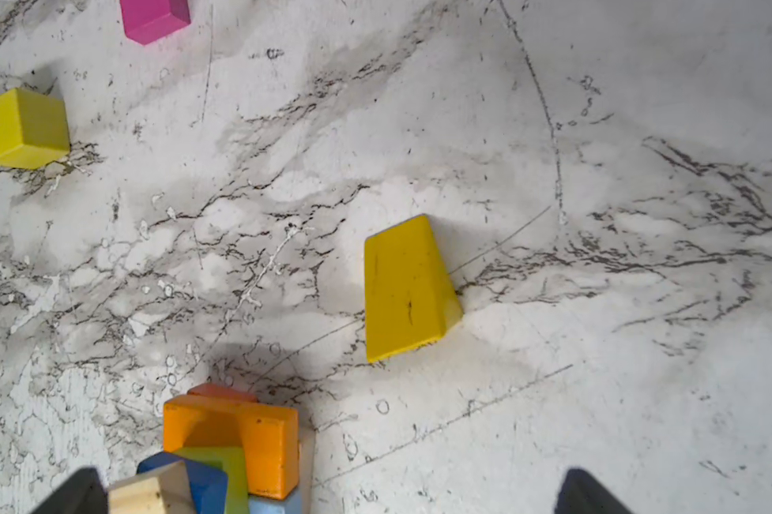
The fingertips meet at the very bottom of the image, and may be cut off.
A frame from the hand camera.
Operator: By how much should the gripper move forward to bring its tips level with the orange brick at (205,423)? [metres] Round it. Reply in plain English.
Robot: I'd say 0.09 m.
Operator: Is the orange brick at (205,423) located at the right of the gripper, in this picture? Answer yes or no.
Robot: no
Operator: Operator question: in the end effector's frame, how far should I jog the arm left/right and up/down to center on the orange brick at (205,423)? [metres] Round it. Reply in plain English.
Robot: You'd move 0.05 m to the left and 0.09 m down.
